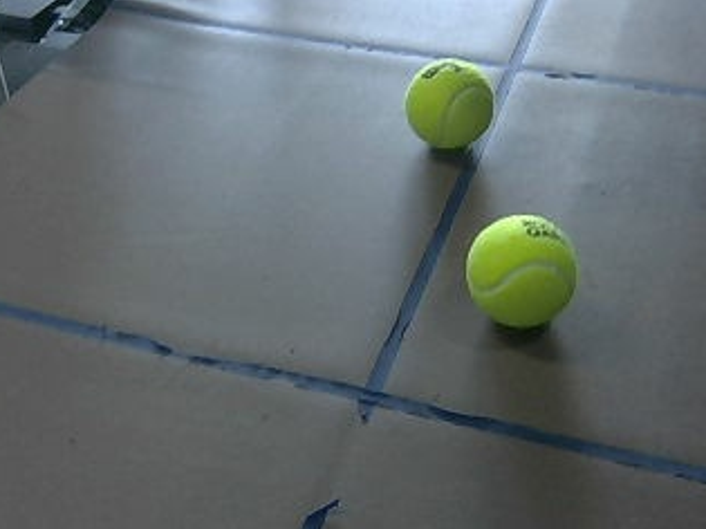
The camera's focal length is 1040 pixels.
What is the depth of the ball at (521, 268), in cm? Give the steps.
Actual size ~ 6.8 cm
Opposite edges: (521, 216), (521, 328)
Apparent size = 328 - 216 = 112 px
Depth = focal length * actual size / apparent size = 1040 * 6.8 / 112 = 63.1 cm
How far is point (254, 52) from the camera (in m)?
0.943
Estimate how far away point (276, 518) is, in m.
0.539
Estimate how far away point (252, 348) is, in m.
0.640
